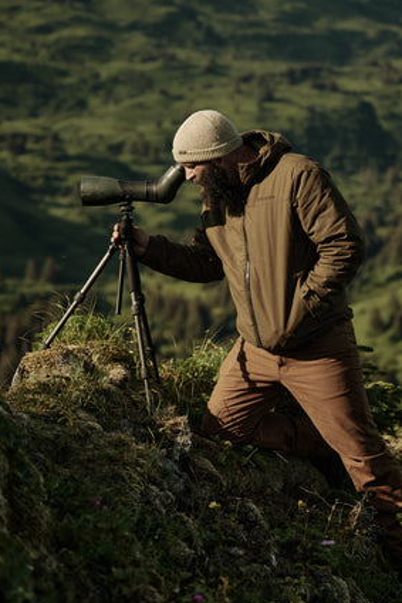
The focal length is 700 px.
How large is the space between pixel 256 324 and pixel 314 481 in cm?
161

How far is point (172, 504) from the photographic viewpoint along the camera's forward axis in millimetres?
4678

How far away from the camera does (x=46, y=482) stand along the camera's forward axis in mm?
4234

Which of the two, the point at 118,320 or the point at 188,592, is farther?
the point at 118,320

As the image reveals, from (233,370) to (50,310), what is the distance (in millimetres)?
1988

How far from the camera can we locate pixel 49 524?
12.8 feet

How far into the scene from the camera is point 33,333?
665 cm

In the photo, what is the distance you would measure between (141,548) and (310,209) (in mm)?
2558

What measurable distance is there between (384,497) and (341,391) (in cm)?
88

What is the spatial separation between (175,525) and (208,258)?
2.47m

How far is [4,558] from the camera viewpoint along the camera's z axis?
10.7 feet

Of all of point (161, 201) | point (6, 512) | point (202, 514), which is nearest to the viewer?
point (6, 512)

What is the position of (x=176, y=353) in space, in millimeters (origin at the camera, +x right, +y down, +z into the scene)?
(-253, 544, 7443)

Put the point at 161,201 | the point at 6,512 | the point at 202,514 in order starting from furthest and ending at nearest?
the point at 161,201 → the point at 202,514 → the point at 6,512

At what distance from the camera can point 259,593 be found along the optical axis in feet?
13.6

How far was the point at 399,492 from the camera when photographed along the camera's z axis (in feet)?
17.7

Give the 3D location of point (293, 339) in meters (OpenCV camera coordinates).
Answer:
(0.69, 0.28, 5.23)

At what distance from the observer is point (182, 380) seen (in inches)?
254

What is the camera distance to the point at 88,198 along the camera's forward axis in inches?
223

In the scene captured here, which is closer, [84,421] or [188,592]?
[188,592]

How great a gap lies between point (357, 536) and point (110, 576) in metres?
2.31

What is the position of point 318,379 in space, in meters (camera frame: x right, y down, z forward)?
(0.89, 0.58, 5.32)
